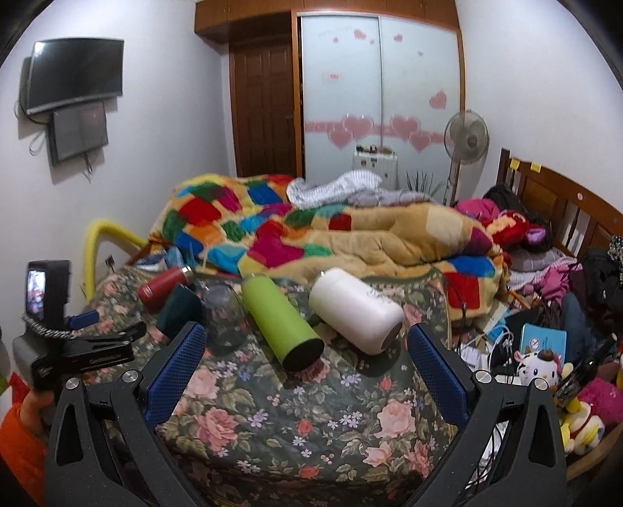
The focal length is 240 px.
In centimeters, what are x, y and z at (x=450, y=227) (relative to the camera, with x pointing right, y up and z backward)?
(43.9, 9.1, -62.3)

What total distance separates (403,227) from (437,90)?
1.827m

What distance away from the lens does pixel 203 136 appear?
2.105 m

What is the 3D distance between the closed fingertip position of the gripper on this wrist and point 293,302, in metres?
0.305

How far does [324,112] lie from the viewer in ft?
6.002

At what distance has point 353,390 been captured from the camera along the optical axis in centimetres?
28.2

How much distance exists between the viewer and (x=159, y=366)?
0.233 ft

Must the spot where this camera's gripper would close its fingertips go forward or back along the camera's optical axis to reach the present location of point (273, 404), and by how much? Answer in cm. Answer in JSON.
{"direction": "forward", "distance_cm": 14.3}

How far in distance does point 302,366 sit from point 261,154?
9.140 ft

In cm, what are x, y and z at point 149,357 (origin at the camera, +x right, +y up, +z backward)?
(-26.3, -16.9, -32.5)

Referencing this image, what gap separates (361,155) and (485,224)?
112.0 cm

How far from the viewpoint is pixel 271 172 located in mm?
2772

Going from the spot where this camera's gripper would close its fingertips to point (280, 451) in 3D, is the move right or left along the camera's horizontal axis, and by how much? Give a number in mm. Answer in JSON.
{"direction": "left", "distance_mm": 29}

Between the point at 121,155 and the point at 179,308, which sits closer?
the point at 179,308

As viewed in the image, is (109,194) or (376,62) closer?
(109,194)

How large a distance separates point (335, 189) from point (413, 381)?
0.878 m

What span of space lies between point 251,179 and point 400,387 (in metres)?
1.178

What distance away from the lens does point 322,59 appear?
155.9cm

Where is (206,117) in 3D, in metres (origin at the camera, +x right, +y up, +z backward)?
(-1.033, 1.480, -2.087)

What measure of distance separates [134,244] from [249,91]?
2.124 meters

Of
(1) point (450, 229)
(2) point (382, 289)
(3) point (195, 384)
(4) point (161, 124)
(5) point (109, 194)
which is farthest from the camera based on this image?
(4) point (161, 124)

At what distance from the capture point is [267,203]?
1.061 meters

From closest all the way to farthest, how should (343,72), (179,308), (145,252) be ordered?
(179,308), (145,252), (343,72)

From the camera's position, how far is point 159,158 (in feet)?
5.039

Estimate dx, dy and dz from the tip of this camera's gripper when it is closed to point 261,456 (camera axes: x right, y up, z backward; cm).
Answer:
(-5.1, -19.8, -8.1)

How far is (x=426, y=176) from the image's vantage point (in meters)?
1.927

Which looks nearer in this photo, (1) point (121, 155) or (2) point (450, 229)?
(2) point (450, 229)
